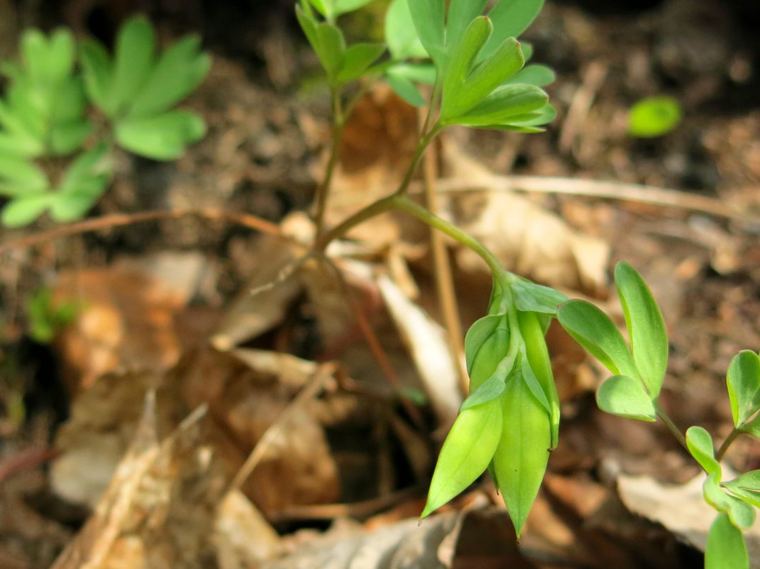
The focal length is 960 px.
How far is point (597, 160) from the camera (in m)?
0.178
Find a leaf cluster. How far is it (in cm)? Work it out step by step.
Position in the image: (503, 402)
Edges: (517, 534), (526, 281)
Size in the image = sqrt((526 - 517)**2 + (534 - 281)**2) = 253 px
True size ~ 2.2 cm
Depth = focal length * true size / size in the image = 960 * 2.2 / 253 = 8.3 cm
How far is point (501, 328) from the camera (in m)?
0.089
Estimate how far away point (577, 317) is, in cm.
8.7
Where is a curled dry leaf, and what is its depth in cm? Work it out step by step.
Position in the image: (230, 417)
Edges: (62, 426), (355, 404)
Size in the image = sqrt((355 - 62)**2 + (426 - 404)**2) = 294 px
True size ~ 4.1 cm
Depth = focal length * true size / size in the image = 960 * 4.1 / 294 = 13.4 cm
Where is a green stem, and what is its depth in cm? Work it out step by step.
Position in the image: (419, 215)
Edges: (351, 215), (506, 270)
Size in the image = sqrt((506 - 351)**2 + (270 - 215)**2) = 164 px
True size ~ 1.6 cm
Depth = focal length * true size / size in the image = 960 * 1.6 / 164 = 9.4 cm
